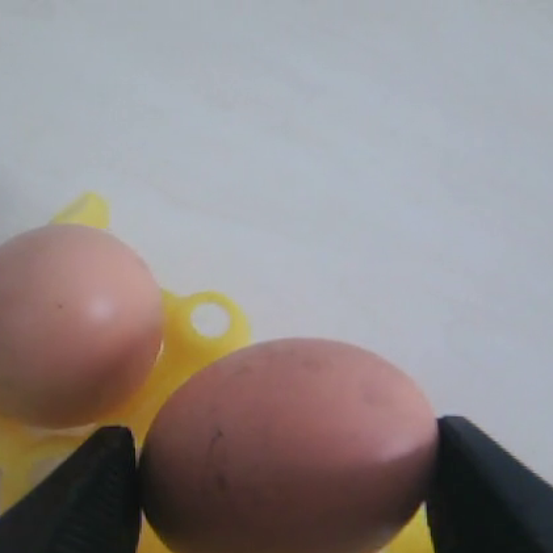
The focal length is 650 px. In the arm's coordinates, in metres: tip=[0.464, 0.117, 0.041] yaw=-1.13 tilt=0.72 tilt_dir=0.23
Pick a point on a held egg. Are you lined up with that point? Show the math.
Held egg: pixel (289, 453)
Where the gripper would land if it went straight down: (281, 472)
Gap right in the picture ≈ -0.004 m
Gap up in the picture ≈ 0.001 m
Picture right, in the arm's axes = (cos(yaw), sin(yaw)) = (cos(-1.13), sin(-1.13)) = (0.427, -0.904)
Picture up, in the arm's axes = (-sin(yaw), cos(yaw)) = (0.904, 0.427)
Move = gap right × picture right + gap up × picture up = -0.004 × (0.427, -0.904) + 0.001 × (0.904, 0.427) = (-0.001, 0.004) m
New position = tip + move = (0.464, 0.117) + (-0.001, 0.004) = (0.463, 0.121) m
Distance to move = √((-0.001)² + 0.004²) = 0.004 m
Lined up (within 0.02 m)? 0.004 < 0.02, so yes
